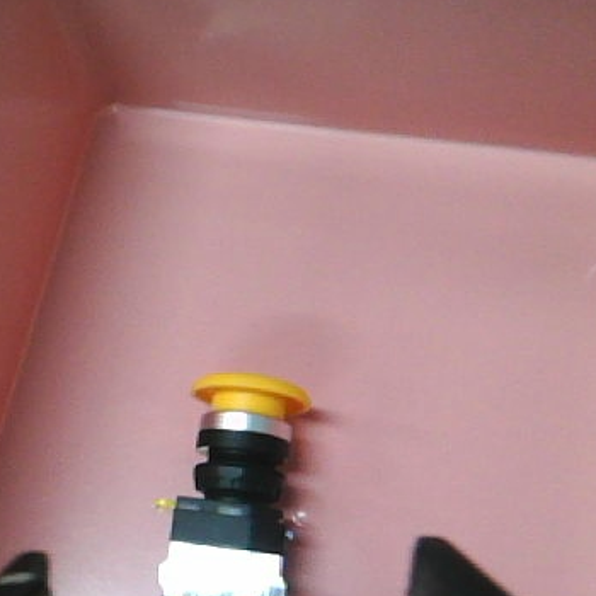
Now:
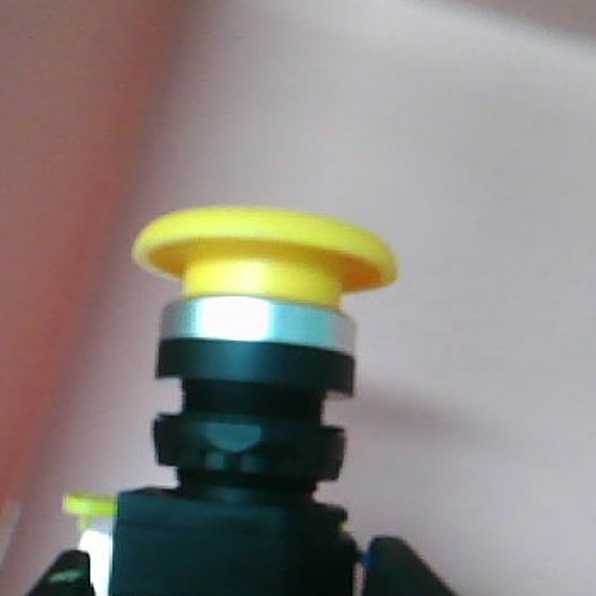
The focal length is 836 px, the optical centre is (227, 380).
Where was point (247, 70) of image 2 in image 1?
[121, 174]
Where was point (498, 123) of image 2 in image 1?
[304, 184]
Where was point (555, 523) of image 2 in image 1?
[381, 458]
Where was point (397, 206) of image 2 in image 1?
[240, 253]
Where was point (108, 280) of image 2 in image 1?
[37, 335]
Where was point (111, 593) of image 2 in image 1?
moved
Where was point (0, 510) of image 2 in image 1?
out of view
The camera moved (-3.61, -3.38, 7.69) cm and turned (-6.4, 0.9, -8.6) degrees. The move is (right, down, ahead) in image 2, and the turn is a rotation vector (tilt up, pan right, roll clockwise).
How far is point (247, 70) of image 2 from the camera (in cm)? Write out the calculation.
Same point in image 1: (121, 174)
Lens distortion: small
With the camera's turn undone = (121, 174) rotated by (6.4, -0.9, 8.6) degrees = (144, 56)
Shift in x = 144 − 247 = -103 px
Pixels from centre = 144 − 227 = -83 px
Depth = (focal length × move right − pixels from centre × move ahead) ÷ shift = (836 × (-3.61) − (-83) × 7.69) ÷ (-103) = (-3017.96 − (-638.27)) ÷ (-103) = -2379.69 ÷ (-103) = 23.1 cm
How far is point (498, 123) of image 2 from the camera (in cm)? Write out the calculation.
Same point in image 1: (304, 184)
Lens distortion: small
With the camera's turn undone = (304, 184) rotated by (6.4, -0.9, 8.6) degrees = (330, 97)
Shift in x = 330 − 498 = -168 px
Pixels from centre = 330 − 227 = 103 px
Depth = (focal length × move right − pixels from centre × move ahead) ÷ shift = (836 × (-3.61) − 103 × 7.69) ÷ (-168) = (-3017.96 − 792.07) ÷ (-168) = -3810.03 ÷ (-168) = 22.7 cm
